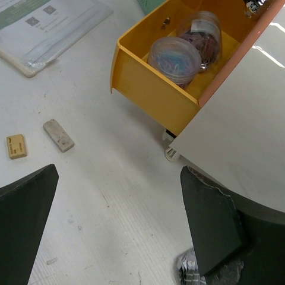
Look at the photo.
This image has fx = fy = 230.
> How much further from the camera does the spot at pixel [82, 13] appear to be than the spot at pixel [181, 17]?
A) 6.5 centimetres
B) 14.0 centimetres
B)
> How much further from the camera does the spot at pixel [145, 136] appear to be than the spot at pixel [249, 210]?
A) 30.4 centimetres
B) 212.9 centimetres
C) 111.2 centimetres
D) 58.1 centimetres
A)
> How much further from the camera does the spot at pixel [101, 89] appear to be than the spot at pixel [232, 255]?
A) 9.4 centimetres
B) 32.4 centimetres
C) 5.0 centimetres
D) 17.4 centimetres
B)
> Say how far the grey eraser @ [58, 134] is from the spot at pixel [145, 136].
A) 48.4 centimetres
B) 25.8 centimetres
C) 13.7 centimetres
C)
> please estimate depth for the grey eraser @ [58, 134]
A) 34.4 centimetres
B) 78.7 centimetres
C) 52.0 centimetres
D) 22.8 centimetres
A)
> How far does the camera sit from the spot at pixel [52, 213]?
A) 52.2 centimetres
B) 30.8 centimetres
B)
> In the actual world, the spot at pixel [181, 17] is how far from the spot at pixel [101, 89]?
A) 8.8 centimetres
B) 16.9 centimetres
B)
